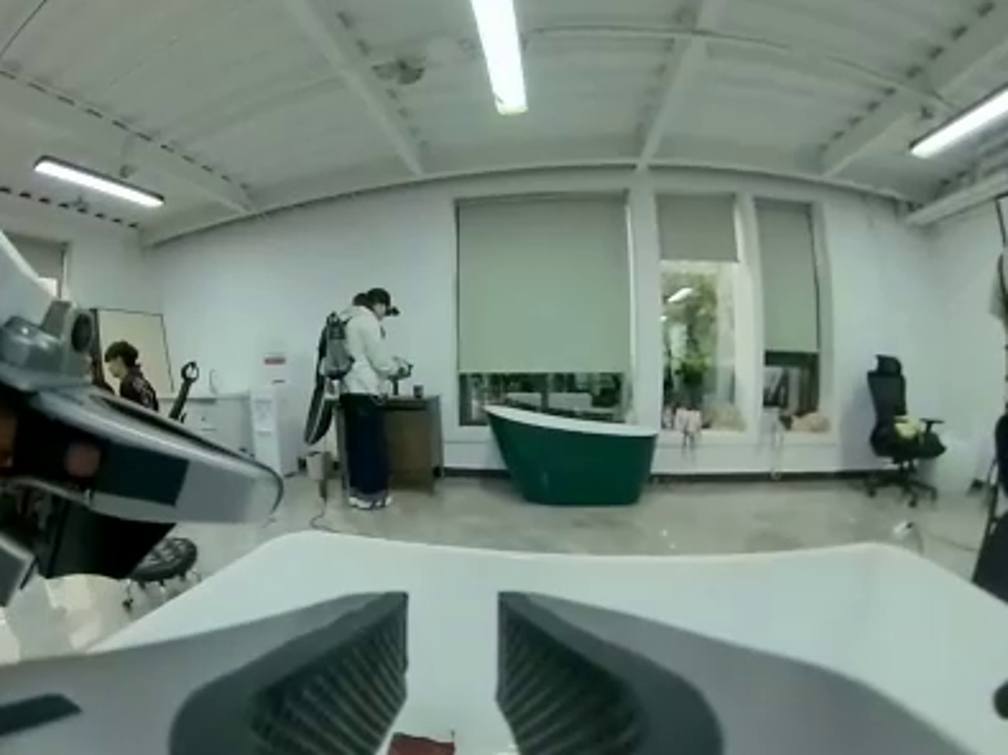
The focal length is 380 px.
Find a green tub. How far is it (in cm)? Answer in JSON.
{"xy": [562, 460], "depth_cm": 252.8}
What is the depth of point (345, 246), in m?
3.468
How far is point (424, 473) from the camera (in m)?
3.026
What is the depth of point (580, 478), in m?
2.529
